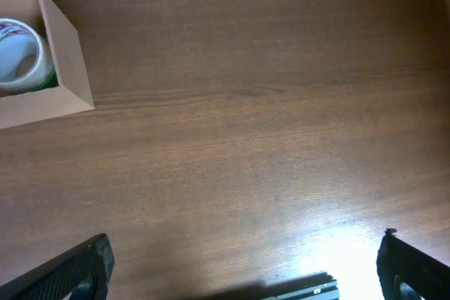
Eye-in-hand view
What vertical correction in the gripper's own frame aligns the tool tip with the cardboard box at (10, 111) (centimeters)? 2.9 centimeters down
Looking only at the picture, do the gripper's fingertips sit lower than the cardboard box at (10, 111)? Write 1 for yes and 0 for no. 1
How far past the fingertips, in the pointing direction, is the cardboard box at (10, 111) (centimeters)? 26.5 centimeters
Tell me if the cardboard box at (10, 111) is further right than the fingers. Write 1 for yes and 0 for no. 0
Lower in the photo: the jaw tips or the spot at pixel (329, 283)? the spot at pixel (329, 283)
